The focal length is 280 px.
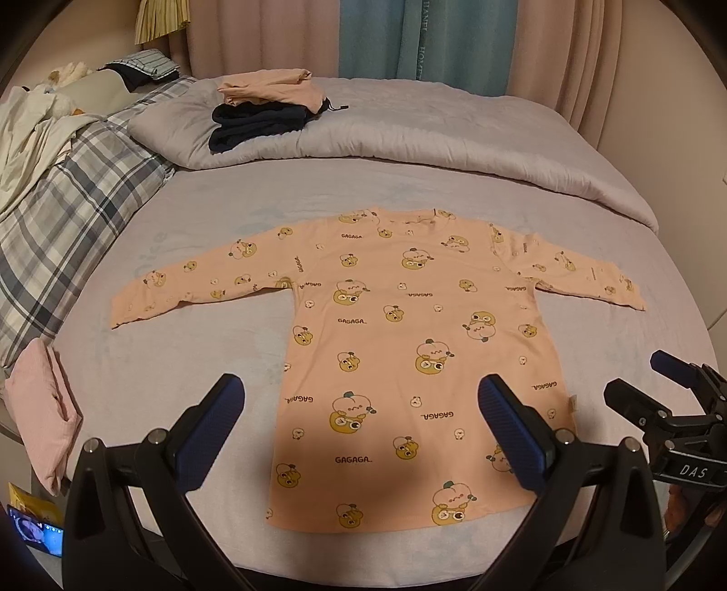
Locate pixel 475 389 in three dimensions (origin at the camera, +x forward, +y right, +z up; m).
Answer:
(0.209, 0.091, -0.075)

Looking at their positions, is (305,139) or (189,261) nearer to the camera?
(189,261)

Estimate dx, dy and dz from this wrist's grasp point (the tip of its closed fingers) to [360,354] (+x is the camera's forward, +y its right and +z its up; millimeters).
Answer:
(99, -3, -12)

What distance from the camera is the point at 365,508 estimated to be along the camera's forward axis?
0.499 feet

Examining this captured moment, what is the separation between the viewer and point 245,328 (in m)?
0.24

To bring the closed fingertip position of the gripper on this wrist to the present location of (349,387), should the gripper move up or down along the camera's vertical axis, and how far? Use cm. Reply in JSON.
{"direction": "down", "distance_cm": 3.5}

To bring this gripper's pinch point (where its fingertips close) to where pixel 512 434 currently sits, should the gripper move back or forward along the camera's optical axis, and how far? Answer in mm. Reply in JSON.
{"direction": "back", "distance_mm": 54}

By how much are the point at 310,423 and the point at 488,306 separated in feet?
0.65

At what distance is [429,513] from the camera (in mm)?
148

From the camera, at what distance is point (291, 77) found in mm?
373

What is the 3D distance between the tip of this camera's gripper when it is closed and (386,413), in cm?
8.7

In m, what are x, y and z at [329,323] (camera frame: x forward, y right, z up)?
(0.247, -0.031, -0.022)

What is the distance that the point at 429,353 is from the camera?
0.23 m

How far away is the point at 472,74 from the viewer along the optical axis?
65.9 cm

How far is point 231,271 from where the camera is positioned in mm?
284

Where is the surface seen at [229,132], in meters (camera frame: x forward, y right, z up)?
(0.399, -0.244, 0.298)

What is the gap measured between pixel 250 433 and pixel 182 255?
244 millimetres

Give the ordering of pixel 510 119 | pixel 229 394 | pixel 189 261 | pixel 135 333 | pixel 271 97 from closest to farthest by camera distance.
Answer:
pixel 229 394, pixel 135 333, pixel 189 261, pixel 271 97, pixel 510 119

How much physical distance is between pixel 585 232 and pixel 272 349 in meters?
0.51

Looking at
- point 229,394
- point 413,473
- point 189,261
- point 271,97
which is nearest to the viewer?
point 229,394

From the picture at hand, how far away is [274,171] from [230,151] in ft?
0.36

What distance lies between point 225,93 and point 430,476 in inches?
23.17

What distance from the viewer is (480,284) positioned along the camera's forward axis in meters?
0.28

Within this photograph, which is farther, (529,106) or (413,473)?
(529,106)

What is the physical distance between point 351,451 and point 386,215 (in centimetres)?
27.2

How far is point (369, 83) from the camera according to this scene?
652 mm
